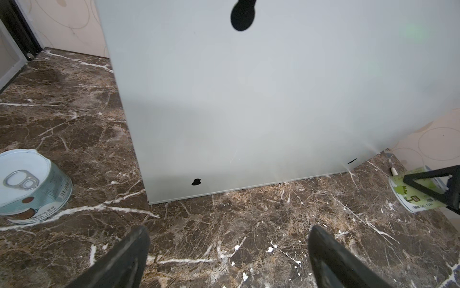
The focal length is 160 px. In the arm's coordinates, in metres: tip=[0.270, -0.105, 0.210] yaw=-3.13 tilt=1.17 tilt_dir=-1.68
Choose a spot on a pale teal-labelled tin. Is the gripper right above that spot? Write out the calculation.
Pale teal-labelled tin: pixel (48, 188)
Spot straight below the gripper: (188, 268)
Gap right in the image ≈ -0.199 m
Gap up in the image ≈ 0.075 m
Image right, in the arm's axes = (cos(yaw), sin(yaw)) = (cos(-3.13), sin(-3.13)) = (-1.000, -0.012)
Image up, in the arm's axes = (-sin(yaw), cos(yaw)) = (0.012, -1.000)
Move = gap right * image right + gap up * image up = -0.199 * (-1.000, -0.012) + 0.075 * (0.012, -1.000) = (0.200, -0.073) m
Goal = tip + move = (0.270, -0.105) + (0.200, -0.073) = (0.470, -0.178) m
Distance to move = sqrt(0.200^2 + (-0.073)^2) = 0.213 m
Lined up (within 0.02 m)? 0.213 >= 0.02, so no
